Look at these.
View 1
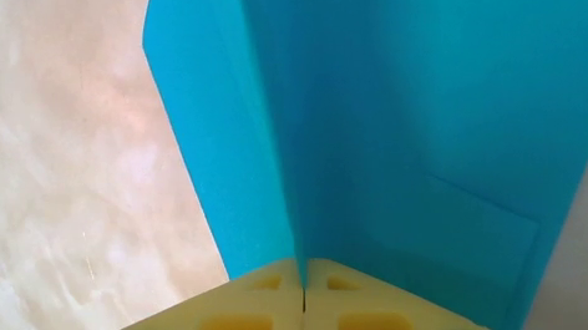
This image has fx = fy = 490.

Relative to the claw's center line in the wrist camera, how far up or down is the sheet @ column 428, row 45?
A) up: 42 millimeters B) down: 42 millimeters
A)
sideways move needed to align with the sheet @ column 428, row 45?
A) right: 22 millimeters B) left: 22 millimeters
A)
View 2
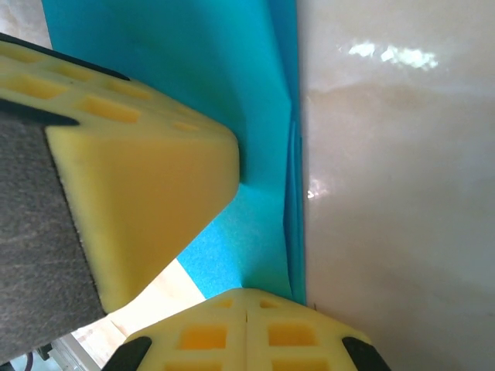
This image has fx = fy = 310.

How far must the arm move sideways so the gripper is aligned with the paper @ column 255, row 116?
right: 1 millimeter
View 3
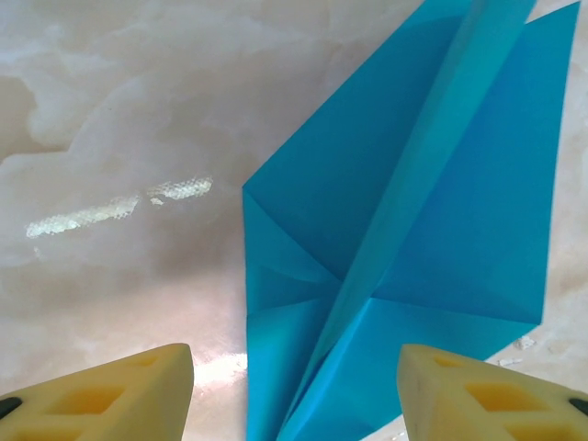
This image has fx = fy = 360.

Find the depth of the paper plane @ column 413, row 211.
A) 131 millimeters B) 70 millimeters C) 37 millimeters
A)
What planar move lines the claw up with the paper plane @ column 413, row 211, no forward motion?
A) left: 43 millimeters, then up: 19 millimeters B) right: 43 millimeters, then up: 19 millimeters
B)
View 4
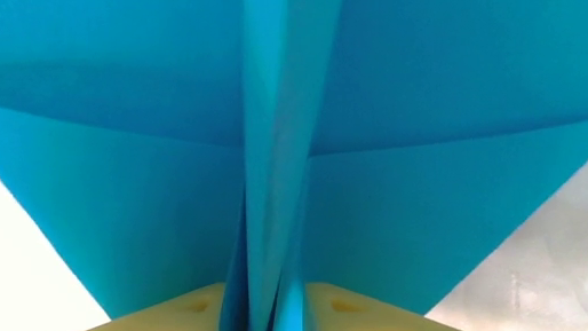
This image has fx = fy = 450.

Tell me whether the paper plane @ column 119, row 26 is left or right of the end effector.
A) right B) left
B)
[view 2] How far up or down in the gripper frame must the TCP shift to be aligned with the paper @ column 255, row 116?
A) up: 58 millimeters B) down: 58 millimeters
A)
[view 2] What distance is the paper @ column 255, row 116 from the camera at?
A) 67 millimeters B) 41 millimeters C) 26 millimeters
A)
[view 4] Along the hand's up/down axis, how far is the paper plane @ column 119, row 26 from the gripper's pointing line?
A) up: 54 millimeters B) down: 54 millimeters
A)
